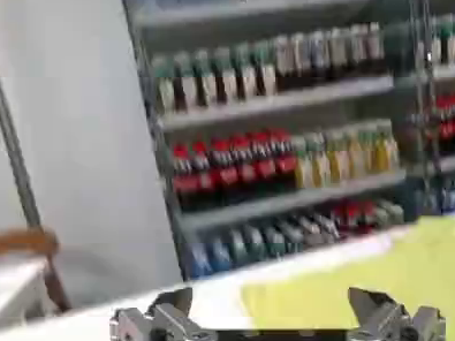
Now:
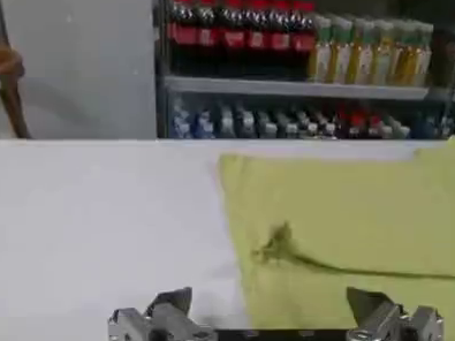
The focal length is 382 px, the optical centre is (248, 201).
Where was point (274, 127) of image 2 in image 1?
[281, 237]
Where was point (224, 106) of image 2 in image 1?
[234, 229]
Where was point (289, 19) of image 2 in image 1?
[270, 147]
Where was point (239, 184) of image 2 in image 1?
[260, 308]
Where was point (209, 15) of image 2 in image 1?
[204, 162]
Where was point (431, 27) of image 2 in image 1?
[389, 121]
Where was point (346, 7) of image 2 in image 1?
[314, 123]
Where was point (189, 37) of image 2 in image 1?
[191, 183]
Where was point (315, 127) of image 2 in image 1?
[316, 228]
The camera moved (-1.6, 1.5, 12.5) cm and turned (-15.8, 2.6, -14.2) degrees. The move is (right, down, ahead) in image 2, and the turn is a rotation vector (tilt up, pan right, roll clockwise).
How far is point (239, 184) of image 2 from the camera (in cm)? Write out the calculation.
Same point in image 1: (260, 308)
Lens distortion: small
With the camera's turn undone = (260, 308) rotated by (15.8, -2.6, 14.2) degrees = (230, 199)
Shift in y = 199 - 184 = 15 px
Pixels from centre = 199 - 201 = -2 px
Depth = (focal length × move down - pixels from centre × move ahead) / shift = (382 × 1.5 - (-2) × 12.5) / 15 = (573 - (-25)) / 15 = 598 / 15 = 39.9 cm
